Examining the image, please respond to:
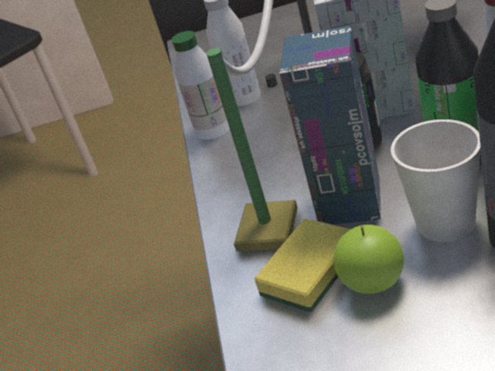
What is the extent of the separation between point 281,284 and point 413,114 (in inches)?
13.07

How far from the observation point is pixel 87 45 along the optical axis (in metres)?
2.55

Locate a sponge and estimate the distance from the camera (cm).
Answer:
(302,266), 77.3 cm

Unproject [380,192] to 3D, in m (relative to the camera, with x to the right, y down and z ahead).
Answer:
(0.146, 0.007, 0.873)

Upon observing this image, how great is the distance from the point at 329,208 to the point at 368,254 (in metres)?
0.13

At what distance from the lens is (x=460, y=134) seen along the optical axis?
77.5 cm

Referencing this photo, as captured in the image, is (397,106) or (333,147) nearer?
(333,147)

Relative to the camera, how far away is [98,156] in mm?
2430

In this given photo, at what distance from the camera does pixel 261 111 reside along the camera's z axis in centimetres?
107.5

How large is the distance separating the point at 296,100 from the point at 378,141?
20.4 cm

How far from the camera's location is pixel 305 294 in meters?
0.74

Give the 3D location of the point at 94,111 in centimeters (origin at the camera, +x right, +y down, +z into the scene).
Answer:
(-51.4, -24.8, 267.3)

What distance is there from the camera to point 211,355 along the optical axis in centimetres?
166.1

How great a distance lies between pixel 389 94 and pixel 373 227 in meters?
0.28

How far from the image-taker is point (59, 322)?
6.109 ft

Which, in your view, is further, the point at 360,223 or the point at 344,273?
the point at 360,223

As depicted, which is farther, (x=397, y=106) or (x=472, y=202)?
(x=397, y=106)

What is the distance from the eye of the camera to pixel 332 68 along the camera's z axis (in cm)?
73.4
